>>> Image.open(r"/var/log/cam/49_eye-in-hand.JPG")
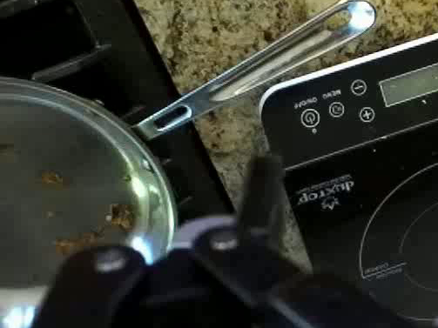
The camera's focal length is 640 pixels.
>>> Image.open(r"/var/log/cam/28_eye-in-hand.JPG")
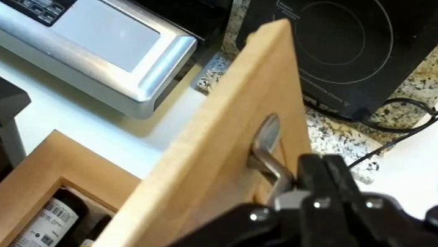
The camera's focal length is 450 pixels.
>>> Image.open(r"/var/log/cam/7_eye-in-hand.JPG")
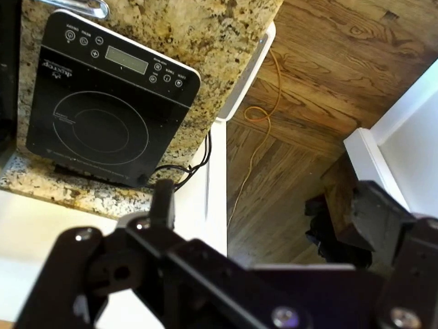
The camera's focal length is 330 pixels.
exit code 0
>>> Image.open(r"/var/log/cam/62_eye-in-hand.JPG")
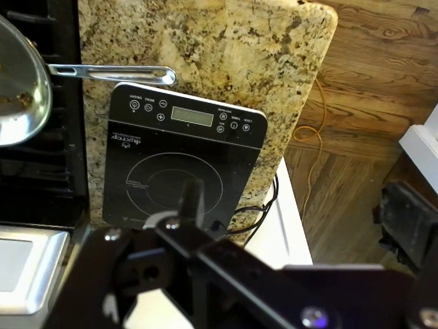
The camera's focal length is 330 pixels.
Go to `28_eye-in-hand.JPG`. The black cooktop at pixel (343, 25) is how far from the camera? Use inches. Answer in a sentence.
Its depth is about 28.3 inches.
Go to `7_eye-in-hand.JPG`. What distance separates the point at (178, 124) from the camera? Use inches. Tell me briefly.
Maybe 27.6 inches.
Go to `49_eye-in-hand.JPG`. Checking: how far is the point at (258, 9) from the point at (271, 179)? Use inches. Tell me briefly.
Around 16.6 inches, point to point.
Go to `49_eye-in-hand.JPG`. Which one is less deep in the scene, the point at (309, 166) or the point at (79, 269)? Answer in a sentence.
That's the point at (79, 269).
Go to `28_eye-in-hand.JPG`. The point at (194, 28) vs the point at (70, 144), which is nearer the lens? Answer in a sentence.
The nearer one is the point at (70, 144).
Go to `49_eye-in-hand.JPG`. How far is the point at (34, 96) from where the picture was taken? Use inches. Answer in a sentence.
The depth is 20.7 inches.
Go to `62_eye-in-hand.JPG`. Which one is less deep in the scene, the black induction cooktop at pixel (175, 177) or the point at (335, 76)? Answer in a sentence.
The black induction cooktop at pixel (175, 177) is nearer the lens.
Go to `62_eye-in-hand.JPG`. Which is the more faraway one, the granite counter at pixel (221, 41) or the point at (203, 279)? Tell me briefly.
The granite counter at pixel (221, 41), I'd say.
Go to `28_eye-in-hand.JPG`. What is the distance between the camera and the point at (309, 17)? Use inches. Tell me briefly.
Maybe 29.1 inches.
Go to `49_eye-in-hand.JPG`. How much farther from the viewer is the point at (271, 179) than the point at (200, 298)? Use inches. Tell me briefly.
Roughly 1.2 inches farther from the camera.
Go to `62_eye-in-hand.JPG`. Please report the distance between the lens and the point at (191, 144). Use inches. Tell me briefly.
Looks like 25.4 inches.
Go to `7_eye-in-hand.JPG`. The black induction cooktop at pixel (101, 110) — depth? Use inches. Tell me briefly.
About 26.5 inches.
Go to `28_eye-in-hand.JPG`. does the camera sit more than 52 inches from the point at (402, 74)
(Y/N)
N
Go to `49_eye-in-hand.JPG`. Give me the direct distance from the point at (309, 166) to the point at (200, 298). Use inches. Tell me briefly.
Close to 17.6 inches.
